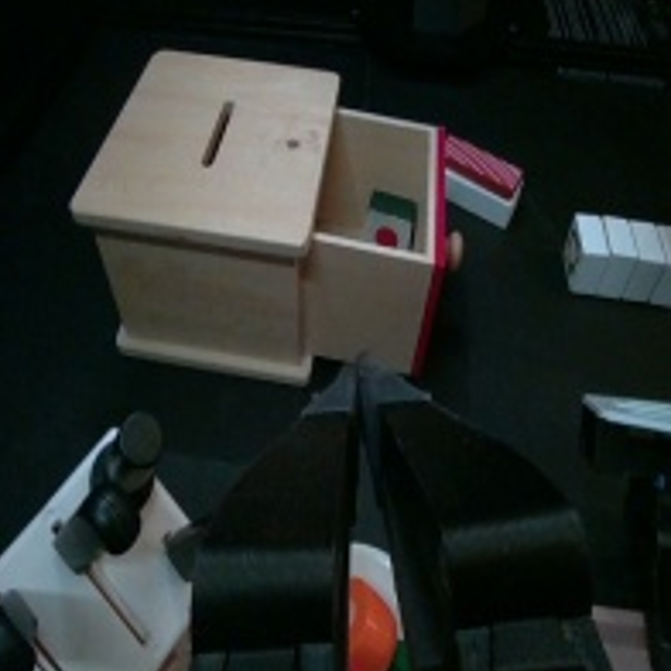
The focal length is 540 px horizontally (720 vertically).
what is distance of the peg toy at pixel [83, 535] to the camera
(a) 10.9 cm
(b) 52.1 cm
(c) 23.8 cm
(c)
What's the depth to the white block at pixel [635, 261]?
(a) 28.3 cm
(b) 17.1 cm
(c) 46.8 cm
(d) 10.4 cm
(c)
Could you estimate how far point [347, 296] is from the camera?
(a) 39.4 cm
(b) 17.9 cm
(a)
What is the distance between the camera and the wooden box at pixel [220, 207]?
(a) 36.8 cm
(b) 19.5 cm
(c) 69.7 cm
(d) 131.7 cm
(a)
